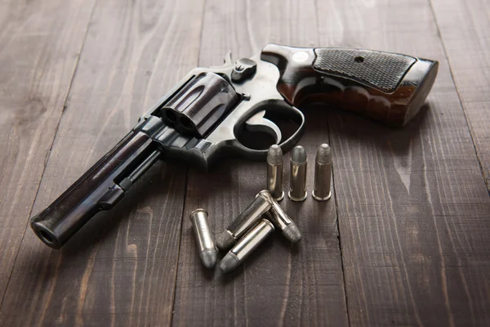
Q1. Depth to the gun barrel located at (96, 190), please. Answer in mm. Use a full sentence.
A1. The gun barrel located at (96, 190) appears at a camera distance of 439 millimetres.

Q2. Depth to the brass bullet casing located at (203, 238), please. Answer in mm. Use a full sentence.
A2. The brass bullet casing located at (203, 238) appears at a camera distance of 444 millimetres.

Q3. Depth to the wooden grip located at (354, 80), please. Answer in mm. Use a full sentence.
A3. The wooden grip located at (354, 80) appears at a camera distance of 482 millimetres.

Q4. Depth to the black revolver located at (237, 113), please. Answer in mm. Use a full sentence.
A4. The black revolver located at (237, 113) appears at a camera distance of 476 millimetres.

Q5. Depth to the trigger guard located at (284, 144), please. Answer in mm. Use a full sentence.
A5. The trigger guard located at (284, 144) appears at a camera distance of 473 millimetres.

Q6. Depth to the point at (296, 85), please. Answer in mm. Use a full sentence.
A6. The point at (296, 85) appears at a camera distance of 488 millimetres.

